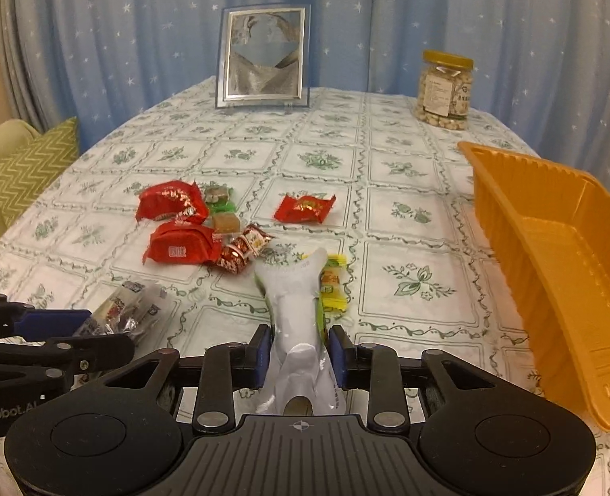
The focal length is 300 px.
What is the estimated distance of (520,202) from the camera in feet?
0.863

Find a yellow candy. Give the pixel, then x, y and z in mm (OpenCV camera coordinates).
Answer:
(334, 290), at (19, 27, 195)

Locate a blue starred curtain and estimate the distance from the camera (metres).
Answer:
(100,42), 0.689 metres

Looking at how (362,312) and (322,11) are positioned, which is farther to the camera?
(322,11)

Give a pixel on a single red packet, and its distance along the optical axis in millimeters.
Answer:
[304,208], 250 millimeters

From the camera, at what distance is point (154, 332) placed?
6.89 inches

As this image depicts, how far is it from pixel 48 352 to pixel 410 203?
0.299m

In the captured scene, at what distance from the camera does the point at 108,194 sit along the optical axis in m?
0.311

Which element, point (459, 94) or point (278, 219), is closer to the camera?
point (278, 219)

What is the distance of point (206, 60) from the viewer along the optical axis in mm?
708

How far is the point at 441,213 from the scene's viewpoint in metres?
0.272

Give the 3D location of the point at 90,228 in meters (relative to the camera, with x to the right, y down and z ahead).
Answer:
(-0.224, -0.023, 0.260)

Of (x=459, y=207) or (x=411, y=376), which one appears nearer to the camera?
(x=411, y=376)

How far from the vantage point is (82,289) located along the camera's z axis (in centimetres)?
20.0

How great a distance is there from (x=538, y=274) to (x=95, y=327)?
0.828ft

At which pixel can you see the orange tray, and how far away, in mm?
(551,239), 243 mm

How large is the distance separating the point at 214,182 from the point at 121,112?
0.889 metres

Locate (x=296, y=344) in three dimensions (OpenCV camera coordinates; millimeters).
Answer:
(-3, 41, 125)

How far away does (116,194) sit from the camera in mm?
311

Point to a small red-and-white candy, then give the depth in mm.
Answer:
(245, 247), 215 mm

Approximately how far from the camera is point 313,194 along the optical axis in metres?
0.296

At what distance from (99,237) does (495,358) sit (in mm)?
347
